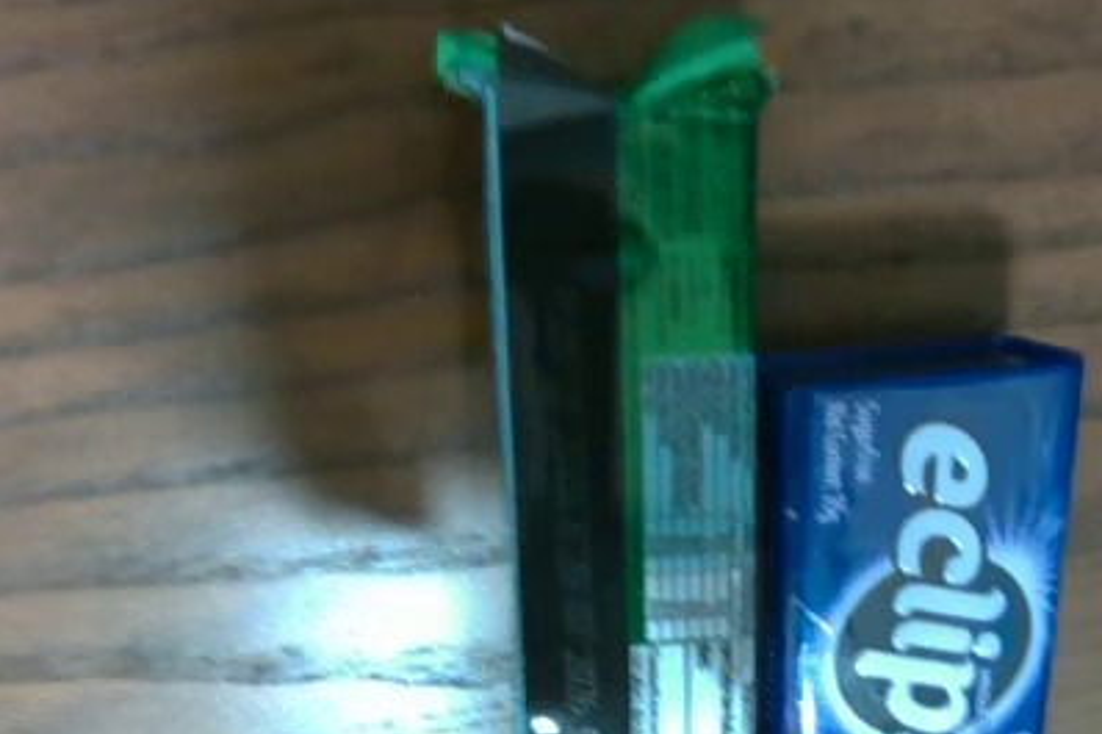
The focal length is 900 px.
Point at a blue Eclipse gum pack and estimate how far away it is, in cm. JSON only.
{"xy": [917, 436], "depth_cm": 10.5}
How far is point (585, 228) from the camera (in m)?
0.096
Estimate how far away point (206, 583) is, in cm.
12.7
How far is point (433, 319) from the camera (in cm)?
11.8
